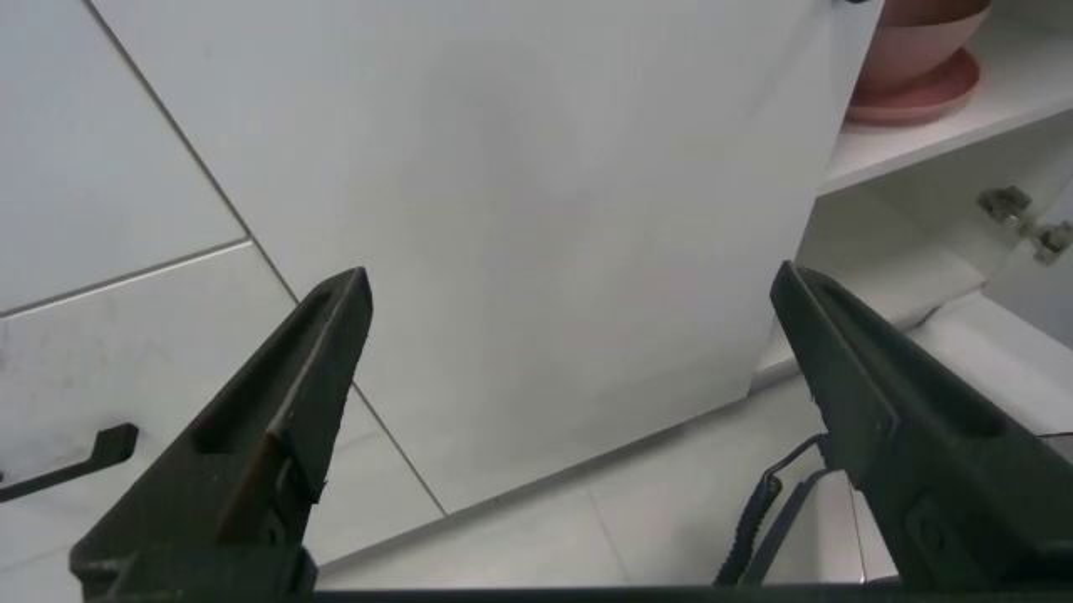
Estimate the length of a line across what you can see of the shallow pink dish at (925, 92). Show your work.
Actual size ≈ 12.5 cm
Endpoints: (852, 121), (980, 71)
Size in the image = sqrt((980 - 852)^2 + (121 - 71)^2) = 137 px
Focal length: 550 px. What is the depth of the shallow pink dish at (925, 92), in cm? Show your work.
Distance from the camera = focal length * actual size / size in the image = 550 * 12.5 / 137 = 50.2 cm
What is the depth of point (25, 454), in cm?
32.4
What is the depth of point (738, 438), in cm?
72.9
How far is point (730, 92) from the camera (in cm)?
30.9
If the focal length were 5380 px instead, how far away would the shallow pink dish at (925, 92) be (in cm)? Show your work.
Distance from the camera = focal length * actual size / size in the image = 5380 * 12.5 / 137 = 490.9 cm
